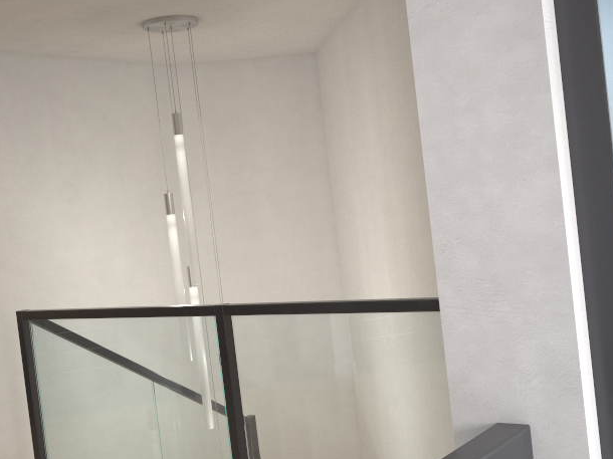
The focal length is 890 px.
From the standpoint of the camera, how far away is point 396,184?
17.9 feet

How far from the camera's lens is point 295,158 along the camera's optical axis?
771 cm

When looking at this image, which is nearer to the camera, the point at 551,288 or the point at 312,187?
the point at 551,288

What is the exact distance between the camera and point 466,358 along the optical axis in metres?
1.28

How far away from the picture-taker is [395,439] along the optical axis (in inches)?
144

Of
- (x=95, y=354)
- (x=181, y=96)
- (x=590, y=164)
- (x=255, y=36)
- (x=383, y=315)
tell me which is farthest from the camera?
(x=181, y=96)

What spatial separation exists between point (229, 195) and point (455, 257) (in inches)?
253

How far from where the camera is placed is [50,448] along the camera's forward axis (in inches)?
199

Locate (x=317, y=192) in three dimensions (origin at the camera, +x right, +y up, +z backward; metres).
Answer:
(0.09, 0.32, -7.74)

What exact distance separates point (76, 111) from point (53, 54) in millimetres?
454

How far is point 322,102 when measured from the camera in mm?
7684

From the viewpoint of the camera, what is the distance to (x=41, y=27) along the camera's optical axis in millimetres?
5587

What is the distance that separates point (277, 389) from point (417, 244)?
1.50m

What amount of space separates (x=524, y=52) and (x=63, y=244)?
18.8ft

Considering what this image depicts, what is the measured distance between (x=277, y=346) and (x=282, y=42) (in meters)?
3.65

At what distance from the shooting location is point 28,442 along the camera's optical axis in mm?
6167

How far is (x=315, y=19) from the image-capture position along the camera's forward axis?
247 inches

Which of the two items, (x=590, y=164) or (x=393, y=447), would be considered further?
(x=393, y=447)

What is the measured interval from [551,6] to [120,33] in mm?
5190

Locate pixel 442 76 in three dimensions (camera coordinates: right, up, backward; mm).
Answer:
(192, 216, -1255)

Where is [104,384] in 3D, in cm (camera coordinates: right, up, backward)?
(-107, -82, -473)

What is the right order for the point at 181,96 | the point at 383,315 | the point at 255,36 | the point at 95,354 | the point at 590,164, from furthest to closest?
the point at 181,96 → the point at 255,36 → the point at 95,354 → the point at 383,315 → the point at 590,164
